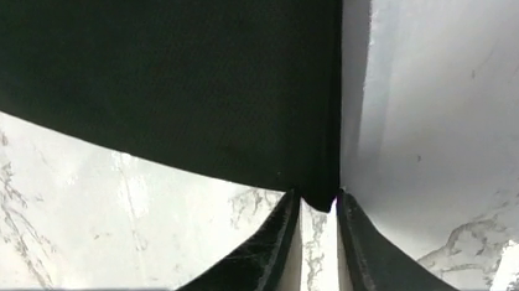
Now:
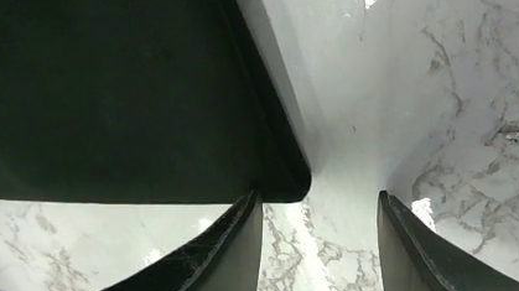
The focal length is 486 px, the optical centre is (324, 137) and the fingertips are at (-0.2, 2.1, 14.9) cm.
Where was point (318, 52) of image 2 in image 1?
[415, 72]
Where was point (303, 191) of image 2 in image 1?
[329, 199]
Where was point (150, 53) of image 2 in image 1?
[221, 17]
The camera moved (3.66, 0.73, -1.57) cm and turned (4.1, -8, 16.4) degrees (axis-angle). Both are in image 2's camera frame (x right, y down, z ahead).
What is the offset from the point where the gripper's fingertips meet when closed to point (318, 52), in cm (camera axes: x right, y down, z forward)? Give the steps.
Same point in image 1: (415, 72)
Lens distortion: small
Corrected for the turn = (415, 72) rotated by (-4.1, 8, -16.4) degrees = (467, 72)
Parallax in x = 467 - 318 = 149 px
Pixels from centre = 467 - 324 = 143 px
Depth = (focal length × move right - pixels from centre × move ahead) / parallax = (486 × 3.66 - 143 × (-1.57)) / 149 = (1778.76 - (-224.51)) / 149 = 2003.27 / 149 = 13.4 cm
Right of the camera = (x - centre x) × depth / focal length = (318 - 324) × 13.4 / 486 = -0.2 cm
Down from the camera = (y - centre y) × depth / focal length = (52 - 137) × 13.4 / 486 = -2.3 cm
Offset = (right, down, depth) - fingertips = (-0.2, -2.3, 13.4) - (-0.2, 2.1, 14.9) = (0.0, -4.4, -1.5) cm
Would closing now pinch that exact spot? no
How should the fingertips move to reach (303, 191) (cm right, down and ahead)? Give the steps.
Same point in image 1: (329, 199)
Lens distortion: small
Corrected for the turn = (329, 199) rotated by (-4.1, 8, -16.4) degrees = (420, 222)
Parallax in x = 420 - 303 = 117 px
Pixels from centre = 420 - 324 = 96 px
Depth = (focal length × move right - pixels from centre × move ahead) / parallax = (486 × 3.66 - 96 × (-1.57)) / 117 = (1778.76 - (-150.72)) / 117 = 1929.48 / 117 = 16.5 cm
Right of the camera = (x - centre x) × depth / focal length = (303 - 324) × 16.5 / 486 = -0.7 cm
Down from the camera = (y - centre y) × depth / focal length = (191 - 137) × 16.5 / 486 = 1.8 cm
Offset = (right, down, depth) - fingertips = (-0.7, 1.8, 16.5) - (-0.2, 2.1, 14.9) = (-0.5, -0.3, 1.6) cm
Would closing now pinch that exact spot? maybe
